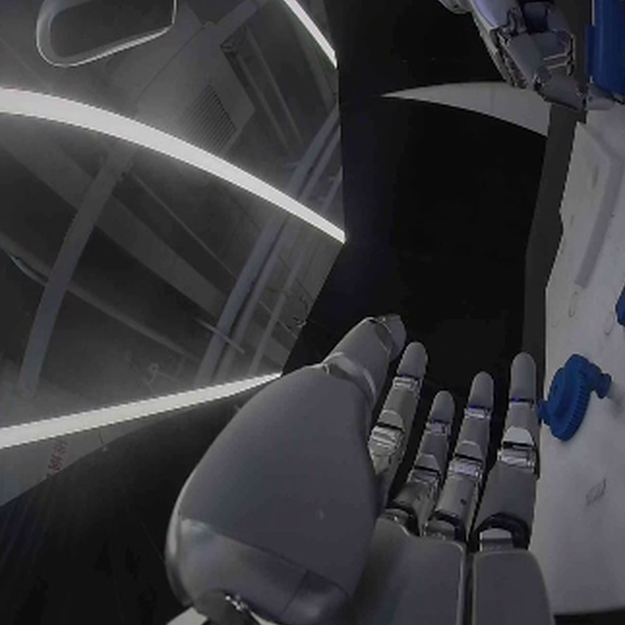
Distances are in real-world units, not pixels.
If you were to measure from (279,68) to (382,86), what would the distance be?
217.1 cm

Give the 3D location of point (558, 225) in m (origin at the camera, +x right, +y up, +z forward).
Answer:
(0.344, 0.114, 0.275)

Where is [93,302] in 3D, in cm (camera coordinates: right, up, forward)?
(-180.8, 12.7, 179.5)

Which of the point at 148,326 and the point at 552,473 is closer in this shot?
the point at 552,473

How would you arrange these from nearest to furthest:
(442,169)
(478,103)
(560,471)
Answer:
(560,471) → (478,103) → (442,169)

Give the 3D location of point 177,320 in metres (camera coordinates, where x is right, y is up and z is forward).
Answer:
(-1.279, -0.030, 2.351)

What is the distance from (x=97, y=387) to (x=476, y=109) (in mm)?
2999

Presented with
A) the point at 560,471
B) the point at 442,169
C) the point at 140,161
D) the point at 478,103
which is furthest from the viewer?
the point at 140,161

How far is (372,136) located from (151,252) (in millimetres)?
1908

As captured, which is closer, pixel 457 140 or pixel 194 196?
pixel 457 140

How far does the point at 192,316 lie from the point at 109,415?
3.903 feet

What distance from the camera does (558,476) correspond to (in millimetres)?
116

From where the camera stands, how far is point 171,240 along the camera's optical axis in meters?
2.216

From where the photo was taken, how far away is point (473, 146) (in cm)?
101.5

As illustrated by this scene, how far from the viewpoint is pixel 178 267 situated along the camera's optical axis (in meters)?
2.310

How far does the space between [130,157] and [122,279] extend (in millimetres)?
828

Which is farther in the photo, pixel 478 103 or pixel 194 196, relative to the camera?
pixel 194 196

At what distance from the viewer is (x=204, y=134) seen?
7.551ft

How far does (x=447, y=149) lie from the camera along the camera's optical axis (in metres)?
1.123

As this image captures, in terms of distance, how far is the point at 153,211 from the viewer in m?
2.067

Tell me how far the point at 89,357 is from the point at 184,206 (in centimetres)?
134.9

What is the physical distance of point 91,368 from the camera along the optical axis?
183.0 centimetres

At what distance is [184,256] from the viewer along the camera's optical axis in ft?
7.658
